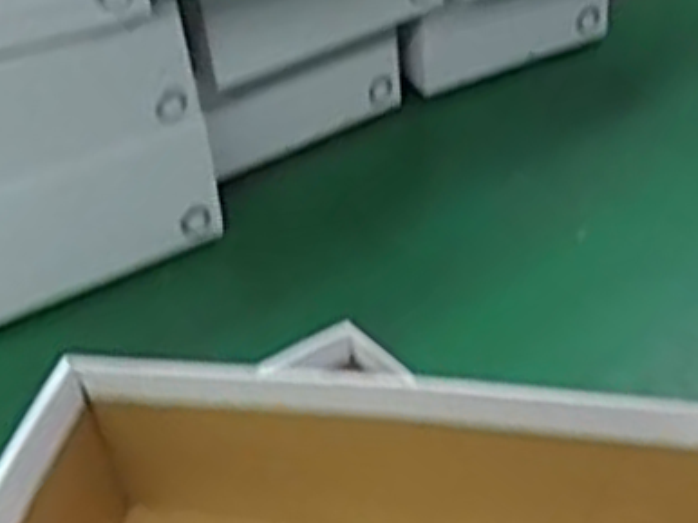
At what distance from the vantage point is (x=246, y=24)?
1.020m

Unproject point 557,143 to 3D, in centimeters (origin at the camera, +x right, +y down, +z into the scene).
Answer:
(21.1, -11.9, 126.1)

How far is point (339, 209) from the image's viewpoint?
1.176 metres

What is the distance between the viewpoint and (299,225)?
3.737ft

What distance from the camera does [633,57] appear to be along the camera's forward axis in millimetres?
1284

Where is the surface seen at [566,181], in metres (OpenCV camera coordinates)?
(0.220, -0.080, 1.260)

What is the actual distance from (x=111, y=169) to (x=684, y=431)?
0.582 metres

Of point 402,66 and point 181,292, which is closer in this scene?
point 181,292

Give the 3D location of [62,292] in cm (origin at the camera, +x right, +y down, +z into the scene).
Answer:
(-23.0, 2.5, 101.2)

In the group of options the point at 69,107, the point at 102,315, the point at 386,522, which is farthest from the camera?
the point at 102,315

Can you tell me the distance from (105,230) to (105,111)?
4.08 inches

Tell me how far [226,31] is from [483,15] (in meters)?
0.297

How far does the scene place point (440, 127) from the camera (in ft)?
4.047

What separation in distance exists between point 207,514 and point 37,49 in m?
0.419

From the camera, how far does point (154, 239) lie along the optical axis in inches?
40.58

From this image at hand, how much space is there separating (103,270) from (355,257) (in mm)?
258

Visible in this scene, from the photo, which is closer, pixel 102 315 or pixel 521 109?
pixel 102 315

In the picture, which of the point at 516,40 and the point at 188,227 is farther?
the point at 516,40

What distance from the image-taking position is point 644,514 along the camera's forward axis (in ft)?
1.900

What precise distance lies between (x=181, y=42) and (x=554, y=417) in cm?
53.1

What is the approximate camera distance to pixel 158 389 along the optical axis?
1.913 ft

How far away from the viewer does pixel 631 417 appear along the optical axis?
0.522 meters

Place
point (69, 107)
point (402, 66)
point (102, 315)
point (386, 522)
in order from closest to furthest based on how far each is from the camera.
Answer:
point (386, 522), point (69, 107), point (102, 315), point (402, 66)
